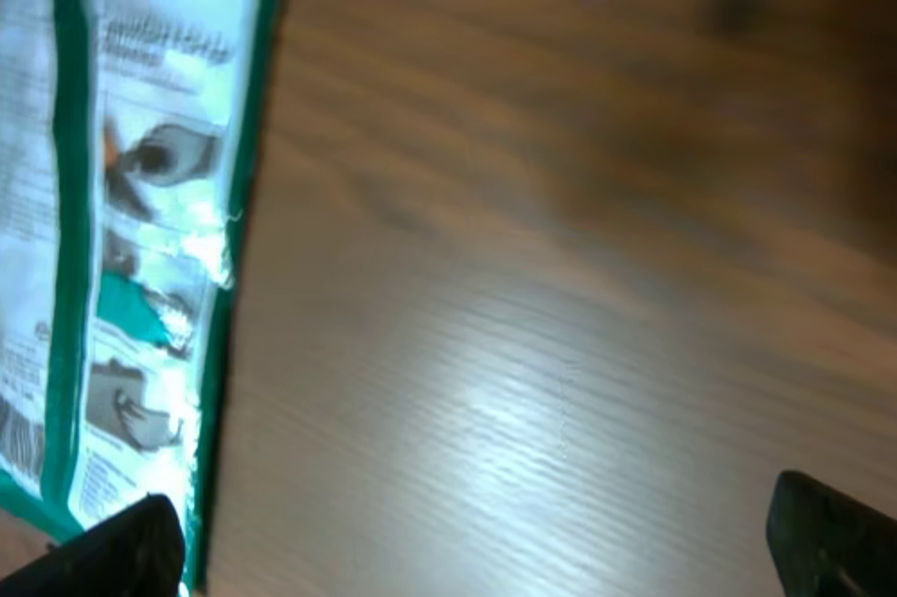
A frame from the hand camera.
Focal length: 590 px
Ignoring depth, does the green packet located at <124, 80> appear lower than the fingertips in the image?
No
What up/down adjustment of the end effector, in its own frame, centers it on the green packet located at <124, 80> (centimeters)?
6.4 centimeters up
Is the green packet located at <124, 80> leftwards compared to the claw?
Yes
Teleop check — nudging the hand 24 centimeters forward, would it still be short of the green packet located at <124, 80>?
No
